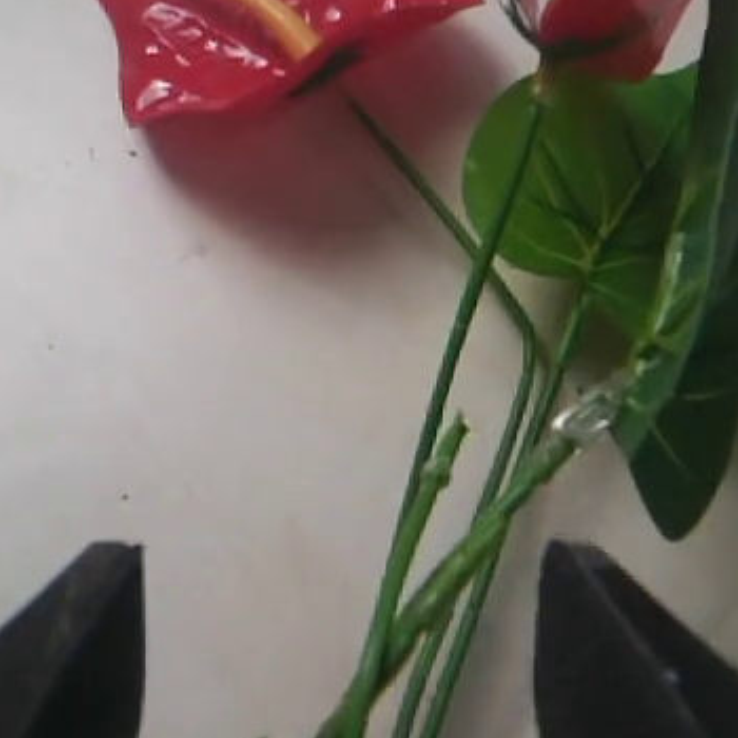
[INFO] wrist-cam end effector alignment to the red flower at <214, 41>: 2.9 centimeters left, then 5.2 centimeters up
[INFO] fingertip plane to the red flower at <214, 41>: 15.2 centimeters
